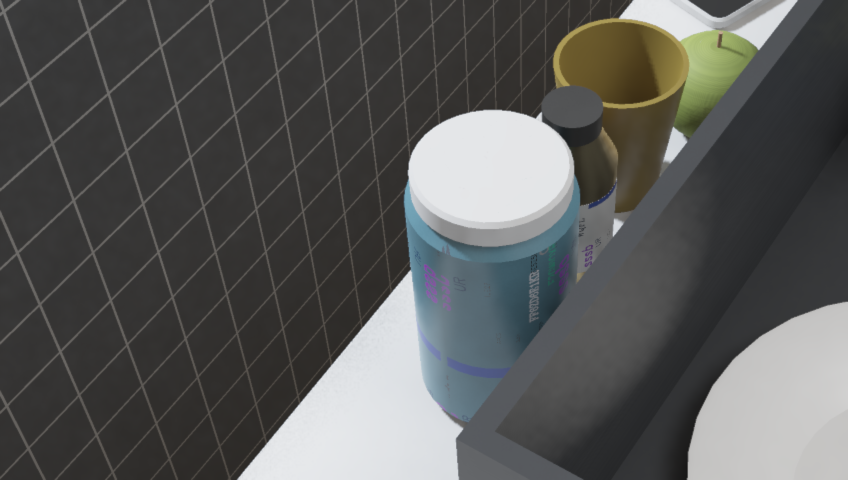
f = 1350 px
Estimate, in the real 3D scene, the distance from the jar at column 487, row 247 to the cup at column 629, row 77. Around 22.4 centimeters, point to point.
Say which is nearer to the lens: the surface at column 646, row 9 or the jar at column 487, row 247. That would be the jar at column 487, row 247.
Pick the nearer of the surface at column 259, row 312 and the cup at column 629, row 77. The nearer one is the cup at column 629, row 77.
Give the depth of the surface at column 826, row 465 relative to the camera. Depth: 64.1 centimeters.
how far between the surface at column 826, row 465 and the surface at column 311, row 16 About 66.3 centimeters apart.
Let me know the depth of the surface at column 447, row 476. I'd say 65.7 centimeters.
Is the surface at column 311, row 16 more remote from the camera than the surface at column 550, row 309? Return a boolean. true
